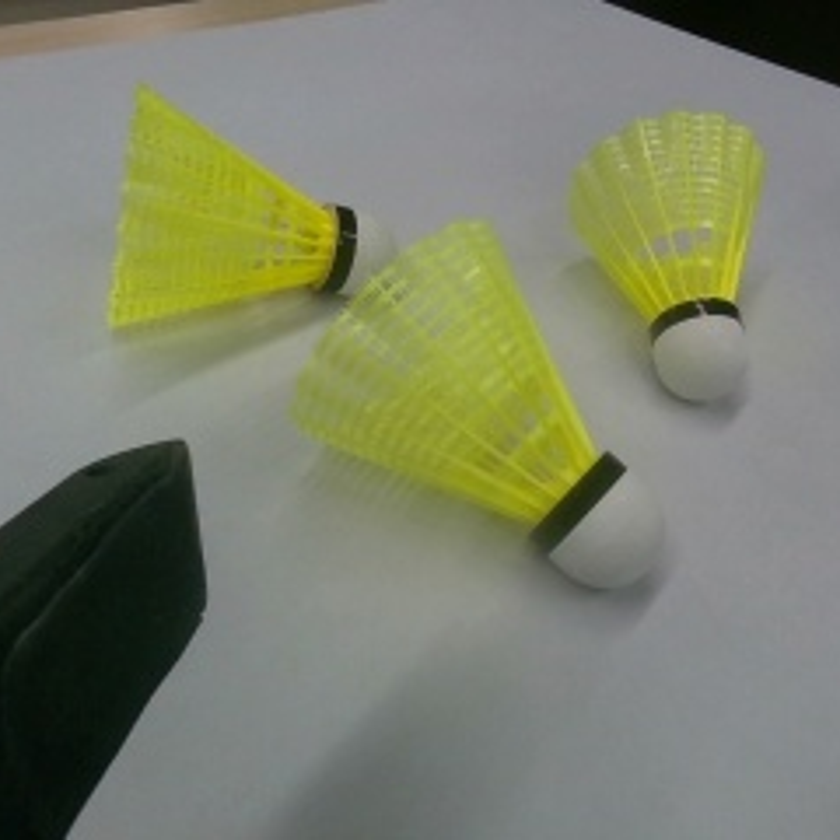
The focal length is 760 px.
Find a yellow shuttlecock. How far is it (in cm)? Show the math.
Position in the image: (666, 183)
Edge pixels: (588, 246), (744, 260)
Size in pixels = sqrt((744 - 588)**2 + (260 - 246)**2) = 157 px
Physical size ~ 4.8 cm
Distance = focal length * physical size / size in pixels = 760 * 4.8 / 157 = 23.2 cm
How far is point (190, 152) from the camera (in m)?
0.194
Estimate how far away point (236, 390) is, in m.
0.201
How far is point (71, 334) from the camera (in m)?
0.208
